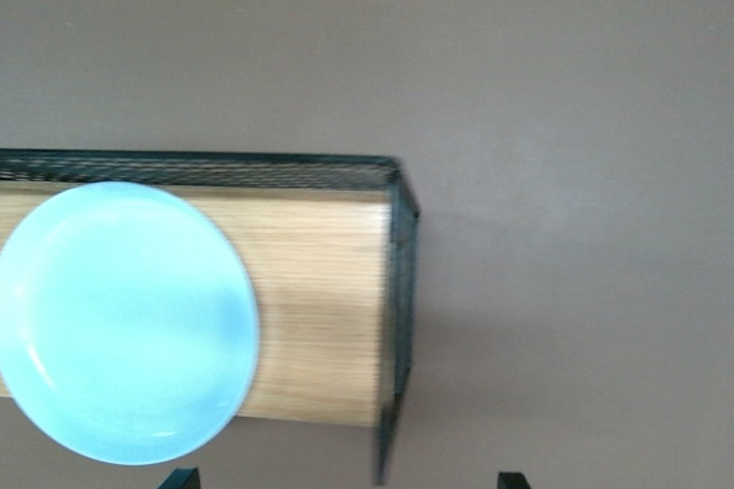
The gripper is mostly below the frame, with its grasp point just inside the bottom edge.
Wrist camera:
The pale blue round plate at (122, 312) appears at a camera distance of 34cm.
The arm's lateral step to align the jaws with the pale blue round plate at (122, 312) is 17cm left.
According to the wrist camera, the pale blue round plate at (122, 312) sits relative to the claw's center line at 3cm up.
